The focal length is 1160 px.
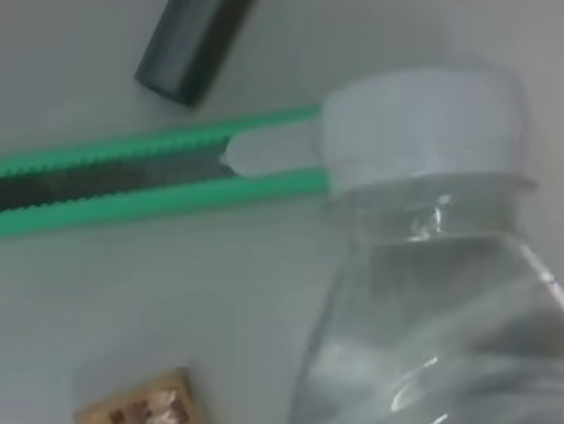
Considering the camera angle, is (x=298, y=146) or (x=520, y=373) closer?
(x=520, y=373)

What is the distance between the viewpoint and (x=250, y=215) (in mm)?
219

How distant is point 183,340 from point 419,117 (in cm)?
6.8

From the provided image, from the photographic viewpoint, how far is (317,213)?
218mm

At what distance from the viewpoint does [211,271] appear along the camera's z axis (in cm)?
21.8

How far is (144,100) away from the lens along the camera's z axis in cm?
22.4

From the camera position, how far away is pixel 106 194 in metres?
0.22

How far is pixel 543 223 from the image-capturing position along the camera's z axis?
8.46 inches

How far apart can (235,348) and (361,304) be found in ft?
0.12

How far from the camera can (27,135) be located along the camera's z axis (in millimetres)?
225

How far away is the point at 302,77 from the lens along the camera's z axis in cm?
22.2

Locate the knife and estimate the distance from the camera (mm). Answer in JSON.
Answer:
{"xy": [93, 190], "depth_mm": 219}

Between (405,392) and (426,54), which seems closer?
(405,392)

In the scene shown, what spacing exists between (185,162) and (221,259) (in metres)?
0.02

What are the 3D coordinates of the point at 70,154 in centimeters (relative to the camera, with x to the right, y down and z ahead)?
(-4.1, -1.1, 22.1)

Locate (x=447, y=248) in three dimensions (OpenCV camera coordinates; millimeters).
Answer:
(26, 6, 184)

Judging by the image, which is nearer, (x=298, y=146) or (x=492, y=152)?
(x=492, y=152)

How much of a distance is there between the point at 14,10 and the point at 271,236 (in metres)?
0.07
